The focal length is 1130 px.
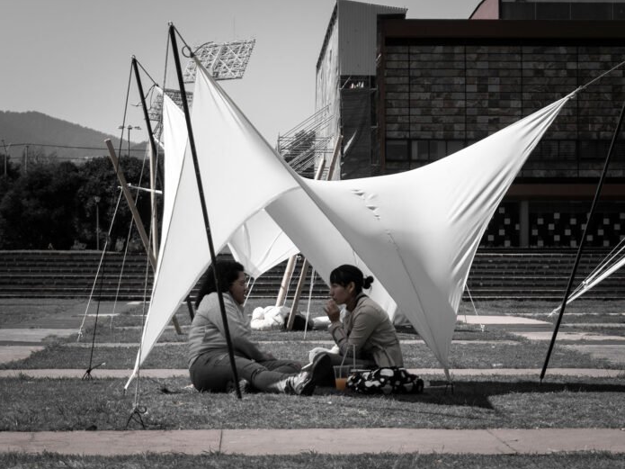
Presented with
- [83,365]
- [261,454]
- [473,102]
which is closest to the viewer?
[261,454]

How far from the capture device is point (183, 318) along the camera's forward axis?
26161 mm

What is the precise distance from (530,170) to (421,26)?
1039 cm

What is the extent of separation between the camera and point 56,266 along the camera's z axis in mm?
45950

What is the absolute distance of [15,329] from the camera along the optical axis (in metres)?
22.0

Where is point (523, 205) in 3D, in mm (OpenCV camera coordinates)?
(12422, -1692, 66000)

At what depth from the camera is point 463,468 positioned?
664cm

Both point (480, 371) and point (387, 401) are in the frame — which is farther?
point (480, 371)

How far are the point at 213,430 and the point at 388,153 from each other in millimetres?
57749

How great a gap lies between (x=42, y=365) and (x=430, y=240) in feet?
17.1

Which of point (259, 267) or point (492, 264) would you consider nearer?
point (259, 267)

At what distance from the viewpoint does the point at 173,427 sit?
8.53 metres

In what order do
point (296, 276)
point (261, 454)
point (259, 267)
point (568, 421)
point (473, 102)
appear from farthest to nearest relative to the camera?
point (473, 102)
point (296, 276)
point (259, 267)
point (568, 421)
point (261, 454)

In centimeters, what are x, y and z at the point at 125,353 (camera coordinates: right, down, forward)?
(-261, 166, 1576)

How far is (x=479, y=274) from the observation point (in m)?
44.1

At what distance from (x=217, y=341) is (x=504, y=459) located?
167 inches

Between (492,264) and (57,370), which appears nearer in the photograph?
(57,370)

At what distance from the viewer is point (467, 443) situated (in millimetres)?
7771

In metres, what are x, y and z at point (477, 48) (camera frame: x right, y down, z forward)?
(9.63, -10.83, 65.35)

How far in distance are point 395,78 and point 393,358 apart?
55389mm

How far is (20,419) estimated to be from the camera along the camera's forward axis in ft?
28.8

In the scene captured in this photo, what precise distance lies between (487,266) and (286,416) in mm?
37265

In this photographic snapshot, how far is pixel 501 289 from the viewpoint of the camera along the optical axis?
41803 millimetres
